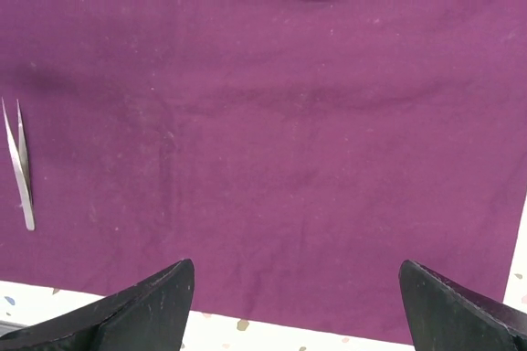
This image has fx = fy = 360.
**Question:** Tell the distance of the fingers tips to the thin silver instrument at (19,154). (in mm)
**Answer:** 358 millimetres

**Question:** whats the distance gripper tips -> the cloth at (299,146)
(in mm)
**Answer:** 183 millimetres

